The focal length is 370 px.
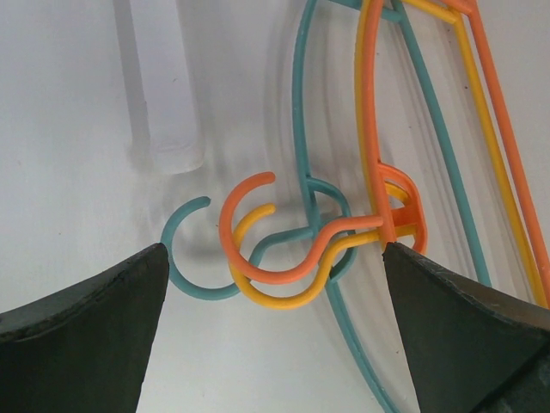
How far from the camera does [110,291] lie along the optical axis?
99mm

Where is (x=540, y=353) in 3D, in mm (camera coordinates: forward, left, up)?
(60, -44, -24)

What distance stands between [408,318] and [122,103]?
0.730ft

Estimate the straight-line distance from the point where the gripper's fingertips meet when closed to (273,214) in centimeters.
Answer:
9.2

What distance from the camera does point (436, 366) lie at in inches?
3.96

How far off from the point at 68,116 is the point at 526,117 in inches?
12.22

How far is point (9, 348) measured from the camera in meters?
0.062

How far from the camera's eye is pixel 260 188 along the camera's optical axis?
0.242 metres

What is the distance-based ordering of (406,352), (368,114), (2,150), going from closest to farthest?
(406,352), (368,114), (2,150)

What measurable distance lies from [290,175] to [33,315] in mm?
181

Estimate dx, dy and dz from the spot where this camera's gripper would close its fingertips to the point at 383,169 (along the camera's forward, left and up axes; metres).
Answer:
(0.065, -0.063, 0.040)

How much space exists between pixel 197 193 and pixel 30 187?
11.0 cm

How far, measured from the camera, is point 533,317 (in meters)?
0.073

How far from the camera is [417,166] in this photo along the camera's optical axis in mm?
243

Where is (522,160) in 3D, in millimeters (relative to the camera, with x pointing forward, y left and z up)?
(244, -166, 31)

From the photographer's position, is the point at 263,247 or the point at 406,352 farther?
the point at 263,247

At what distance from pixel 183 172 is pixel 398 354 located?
17.4 centimetres

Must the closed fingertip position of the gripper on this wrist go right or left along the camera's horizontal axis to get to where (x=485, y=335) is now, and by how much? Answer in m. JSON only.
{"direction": "right", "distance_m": 0.044}

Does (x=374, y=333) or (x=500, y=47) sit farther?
(x=500, y=47)

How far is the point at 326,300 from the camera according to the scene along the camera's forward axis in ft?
0.765

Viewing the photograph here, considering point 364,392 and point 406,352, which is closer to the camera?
point 406,352

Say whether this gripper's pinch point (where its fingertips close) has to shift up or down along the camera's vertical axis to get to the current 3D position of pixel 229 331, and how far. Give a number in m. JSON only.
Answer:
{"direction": "down", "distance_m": 0.060}

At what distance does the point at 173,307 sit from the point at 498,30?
11.43 inches

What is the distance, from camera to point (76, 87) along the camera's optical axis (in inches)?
9.91

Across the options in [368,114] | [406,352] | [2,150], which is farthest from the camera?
[2,150]

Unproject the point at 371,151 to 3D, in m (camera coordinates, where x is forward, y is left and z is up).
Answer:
(0.216, -0.057, 0.033)

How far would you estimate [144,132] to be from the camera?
247mm
